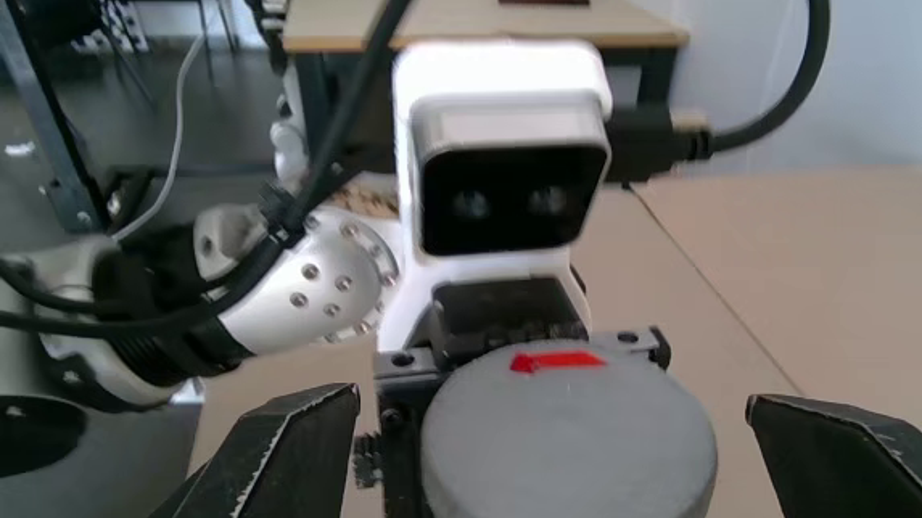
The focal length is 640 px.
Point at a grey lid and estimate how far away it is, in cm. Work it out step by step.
Position in the image: (570, 476)
Edge pixels: (422, 464), (715, 464)
Size in the image = 715 - 422 = 293 px
Real size ≈ 4.4 cm
Distance = focal length · real size / size in the image = 640 · 4.4 / 293 = 9.6 cm
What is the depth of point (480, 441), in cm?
9.7
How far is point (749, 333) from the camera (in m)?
0.493
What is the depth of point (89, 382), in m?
0.240
